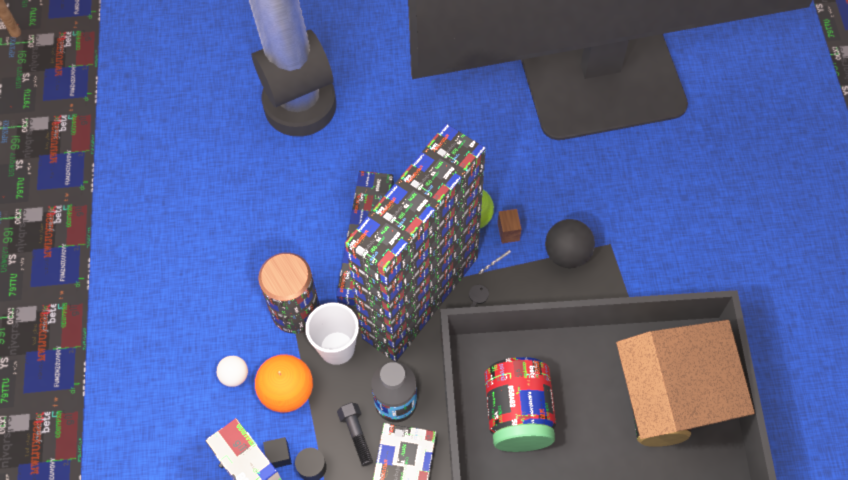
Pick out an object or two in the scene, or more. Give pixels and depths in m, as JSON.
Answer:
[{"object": "cup", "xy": [333, 332], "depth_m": 1.449}, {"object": "block", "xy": [509, 226], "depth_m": 1.480}]

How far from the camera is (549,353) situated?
1.44 meters

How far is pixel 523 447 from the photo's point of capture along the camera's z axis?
1355 mm

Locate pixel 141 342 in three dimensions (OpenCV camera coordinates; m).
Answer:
(-0.376, 0.136, 1.452)

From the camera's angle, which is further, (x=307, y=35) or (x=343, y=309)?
(x=307, y=35)

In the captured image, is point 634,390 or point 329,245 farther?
point 329,245

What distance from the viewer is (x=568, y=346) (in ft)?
4.72

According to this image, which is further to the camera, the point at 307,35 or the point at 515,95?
the point at 515,95

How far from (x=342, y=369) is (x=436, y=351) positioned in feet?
0.41

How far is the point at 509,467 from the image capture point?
136.9cm

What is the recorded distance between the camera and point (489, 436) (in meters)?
1.39

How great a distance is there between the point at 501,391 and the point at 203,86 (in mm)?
662

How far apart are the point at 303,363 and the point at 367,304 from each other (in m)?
0.14

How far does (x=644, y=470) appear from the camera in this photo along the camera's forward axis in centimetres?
136.5

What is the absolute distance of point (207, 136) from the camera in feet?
5.22

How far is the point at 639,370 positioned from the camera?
1278 mm

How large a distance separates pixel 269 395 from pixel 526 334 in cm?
34.7

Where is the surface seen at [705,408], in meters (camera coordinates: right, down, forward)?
(0.329, 0.197, 1.273)
